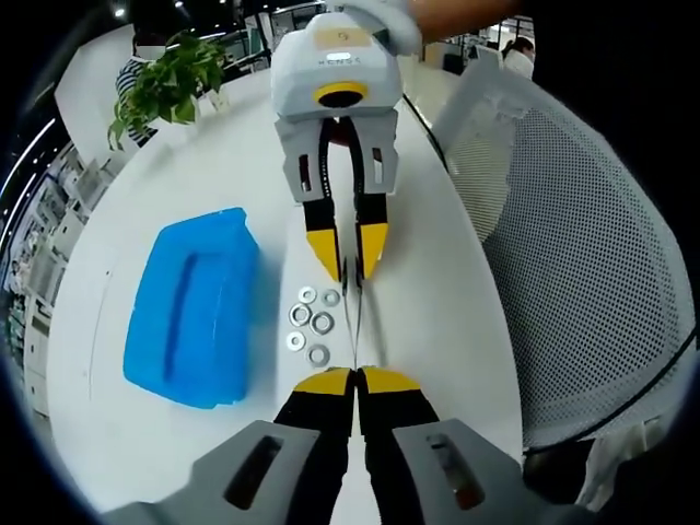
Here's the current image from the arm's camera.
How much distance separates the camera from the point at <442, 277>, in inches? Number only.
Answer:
7.6
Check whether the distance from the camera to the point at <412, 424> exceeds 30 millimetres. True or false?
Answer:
true
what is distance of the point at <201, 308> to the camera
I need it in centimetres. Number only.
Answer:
19.2
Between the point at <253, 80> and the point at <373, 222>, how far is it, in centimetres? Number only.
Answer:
131.9
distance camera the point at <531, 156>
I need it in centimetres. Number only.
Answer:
17.9
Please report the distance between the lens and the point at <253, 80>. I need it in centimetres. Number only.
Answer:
86.7
